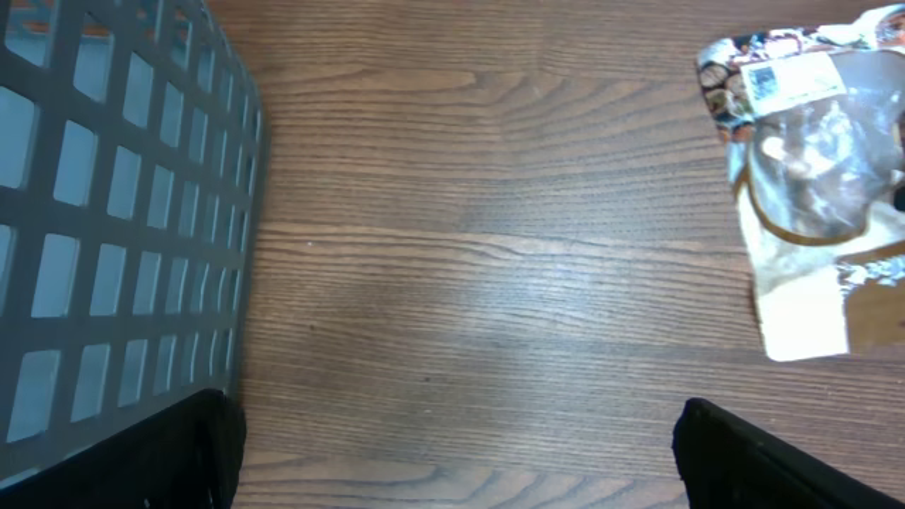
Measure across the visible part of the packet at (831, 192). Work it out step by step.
True size ≈ 24.3 cm
Opposite edges: (799, 28), (862, 350)
Apparent size = √((862 - 799)² + (350 - 28)²) = 328 px
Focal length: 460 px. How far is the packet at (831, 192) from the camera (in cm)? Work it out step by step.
Distance from the camera = focal length × true size / apparent size = 460 × 24.3 / 328 = 34.1 cm
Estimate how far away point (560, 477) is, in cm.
31.5
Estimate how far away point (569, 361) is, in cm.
32.3
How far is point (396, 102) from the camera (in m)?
0.348
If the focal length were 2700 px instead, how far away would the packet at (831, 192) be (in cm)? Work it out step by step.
Distance from the camera = focal length × true size / apparent size = 2700 × 24.3 / 328 = 200.0 cm
